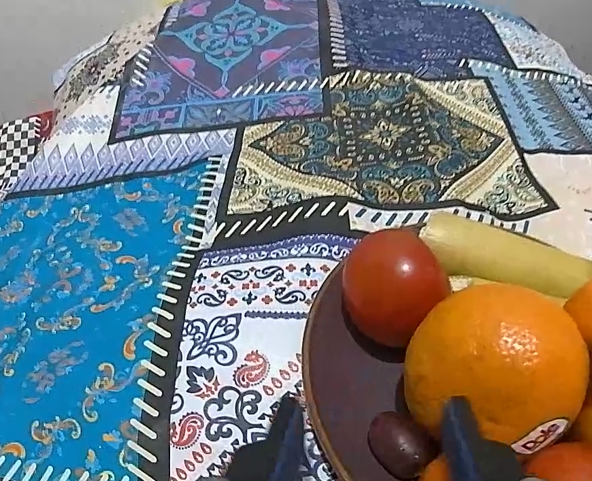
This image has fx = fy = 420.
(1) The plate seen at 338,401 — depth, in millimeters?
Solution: approximately 147 millimeters
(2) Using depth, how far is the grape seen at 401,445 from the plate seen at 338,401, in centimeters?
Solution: approximately 2.9 centimeters
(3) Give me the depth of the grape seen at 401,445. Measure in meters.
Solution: approximately 0.128 meters
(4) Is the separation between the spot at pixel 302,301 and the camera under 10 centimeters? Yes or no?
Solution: no
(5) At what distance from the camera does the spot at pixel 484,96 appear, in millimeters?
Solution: approximately 352 millimeters
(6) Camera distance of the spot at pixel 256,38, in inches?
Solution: approximately 16.0 inches
